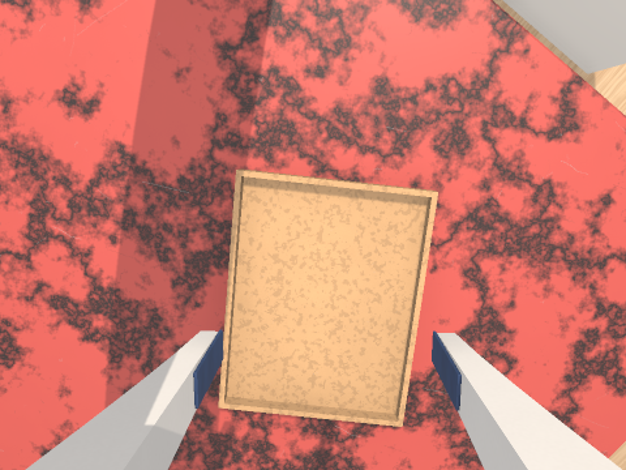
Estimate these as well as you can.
**Question:** Measure how far the spot at pixel (496, 60) and the tray near (324, 297) are from each other. (Unit: inches)
**Answer:** 7.6

**Question:** Measure how far the spot at pixel (89, 179) and the spot at pixel (13, 300) are from each other. (Unit: inches)
**Answer:** 4.2

**Question:** Measure how far the spot at pixel (94, 321) and the spot at pixel (431, 145) are from each other. (Unit: inches)
**Answer:** 10.5

**Question:** Measure how far the spot at pixel (569, 330) and the spot at pixel (374, 209) are from each other. (Unit: inches)
**Answer:** 6.5

**Question:** Estimate the distance from the camera to the spot at pixel (431, 145). (Unit: inches)
**Answer:** 12.4

**Question:** How far away from the viewer does the spot at pixel (569, 330) sit? (Unit: inches)
**Answer:** 13.2

